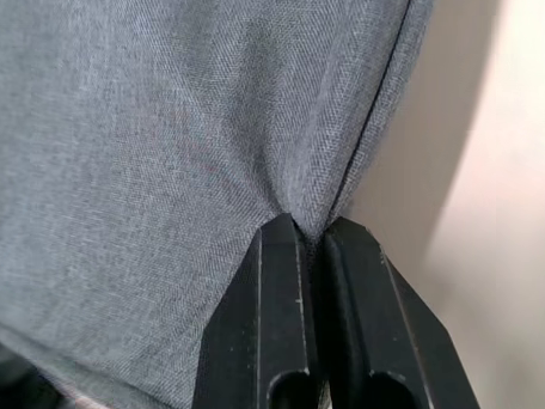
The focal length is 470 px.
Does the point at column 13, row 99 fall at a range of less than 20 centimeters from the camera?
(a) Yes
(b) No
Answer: a
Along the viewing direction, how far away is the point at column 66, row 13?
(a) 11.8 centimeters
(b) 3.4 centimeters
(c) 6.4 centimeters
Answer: a
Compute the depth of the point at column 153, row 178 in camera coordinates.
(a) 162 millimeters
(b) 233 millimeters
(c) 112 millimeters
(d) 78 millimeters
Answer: c
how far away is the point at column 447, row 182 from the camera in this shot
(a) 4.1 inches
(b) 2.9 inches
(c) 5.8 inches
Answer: a
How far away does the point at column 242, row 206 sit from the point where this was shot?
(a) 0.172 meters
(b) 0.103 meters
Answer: b
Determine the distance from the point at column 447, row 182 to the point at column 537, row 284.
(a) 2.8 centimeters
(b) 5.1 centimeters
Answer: a
